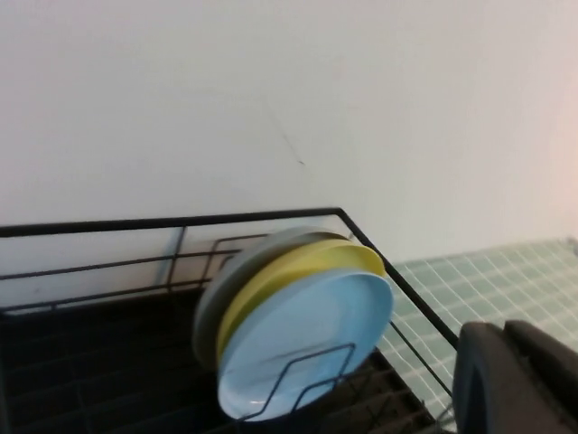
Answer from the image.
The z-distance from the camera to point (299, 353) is 0.527 meters.
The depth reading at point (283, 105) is 0.557 meters.
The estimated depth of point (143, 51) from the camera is 0.453 meters.
